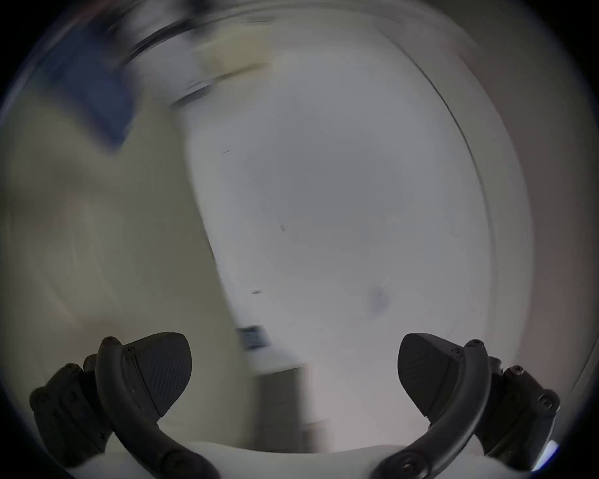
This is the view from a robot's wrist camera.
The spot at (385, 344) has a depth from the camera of 1185 millimeters.
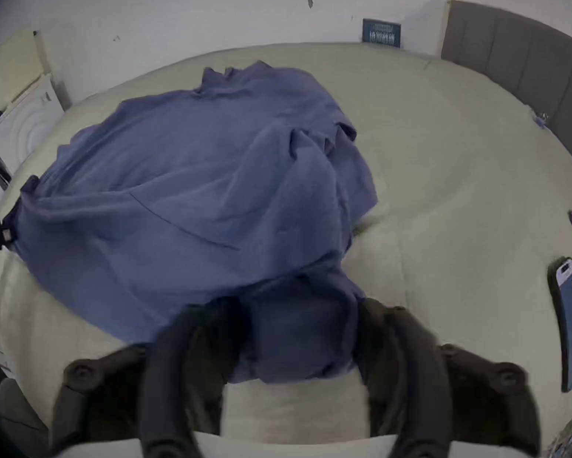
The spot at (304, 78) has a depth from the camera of 217 millimeters.
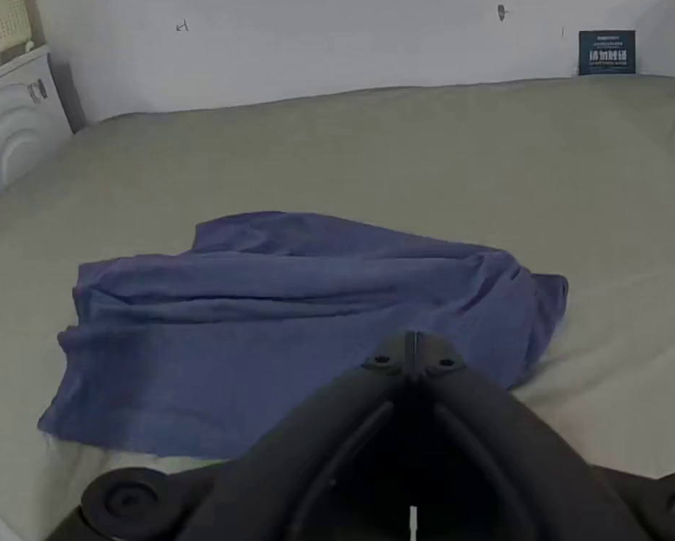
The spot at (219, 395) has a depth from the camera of 406 millimeters.
